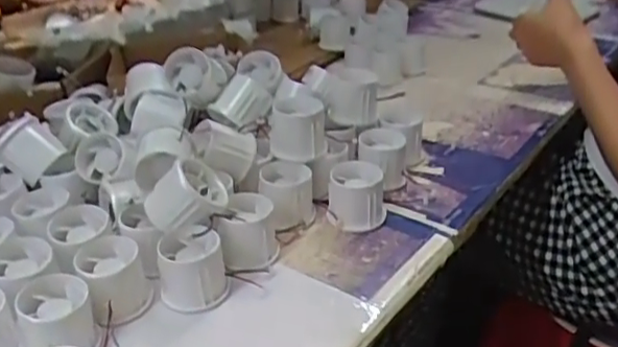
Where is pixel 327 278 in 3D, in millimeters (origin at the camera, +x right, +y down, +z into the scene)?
(16, 93, 543)

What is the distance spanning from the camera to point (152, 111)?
652 mm

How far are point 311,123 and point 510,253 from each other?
382mm

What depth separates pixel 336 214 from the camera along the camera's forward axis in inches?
23.54

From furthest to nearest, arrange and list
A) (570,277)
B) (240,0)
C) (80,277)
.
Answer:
(240,0) → (570,277) → (80,277)

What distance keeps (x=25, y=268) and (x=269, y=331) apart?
0.206 m

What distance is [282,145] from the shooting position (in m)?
0.616

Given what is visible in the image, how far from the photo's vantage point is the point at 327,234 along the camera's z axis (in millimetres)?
592

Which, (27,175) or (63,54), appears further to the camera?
(63,54)

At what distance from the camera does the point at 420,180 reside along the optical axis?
0.680 metres

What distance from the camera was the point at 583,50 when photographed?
857mm

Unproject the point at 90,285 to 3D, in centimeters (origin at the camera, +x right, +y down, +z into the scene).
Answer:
(-16.7, 8.6, 47.0)

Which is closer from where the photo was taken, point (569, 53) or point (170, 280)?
point (170, 280)

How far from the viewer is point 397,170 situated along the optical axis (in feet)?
2.262

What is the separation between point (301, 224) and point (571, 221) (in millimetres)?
398

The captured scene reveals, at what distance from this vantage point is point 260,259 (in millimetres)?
546

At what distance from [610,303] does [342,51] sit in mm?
578

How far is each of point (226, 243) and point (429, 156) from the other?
0.988 feet

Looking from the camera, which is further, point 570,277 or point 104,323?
point 570,277

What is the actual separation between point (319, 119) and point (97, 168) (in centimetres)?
22.4

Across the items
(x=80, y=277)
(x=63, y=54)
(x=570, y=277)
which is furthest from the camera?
(x=63, y=54)

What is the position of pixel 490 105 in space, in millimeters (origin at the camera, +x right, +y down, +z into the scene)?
(255, -96, 867)

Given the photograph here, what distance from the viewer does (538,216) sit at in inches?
32.76
